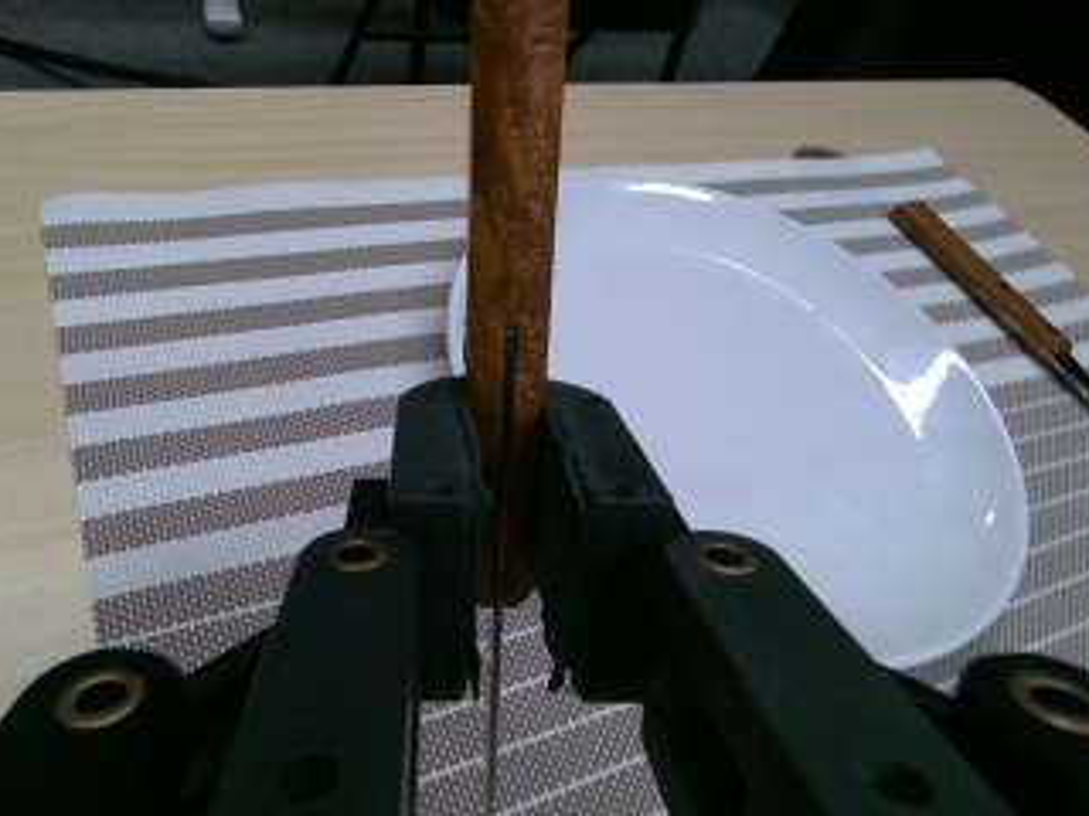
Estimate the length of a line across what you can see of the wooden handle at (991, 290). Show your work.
Physical size ≈ 9.6 cm
Edges: (900, 204), (1058, 354)
Size in the image = √((1058 - 900)² + (354 - 204)²) = 218 px
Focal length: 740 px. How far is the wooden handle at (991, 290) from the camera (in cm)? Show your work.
Depth = focal length × physical size / size in the image = 740 × 9.6 / 218 = 32.6 cm
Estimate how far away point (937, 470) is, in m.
0.253
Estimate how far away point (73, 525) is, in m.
0.189
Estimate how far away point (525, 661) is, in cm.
19.2
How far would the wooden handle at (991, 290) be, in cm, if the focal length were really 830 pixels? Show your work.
Depth = focal length × physical size / size in the image = 830 × 9.6 / 218 = 36.6 cm
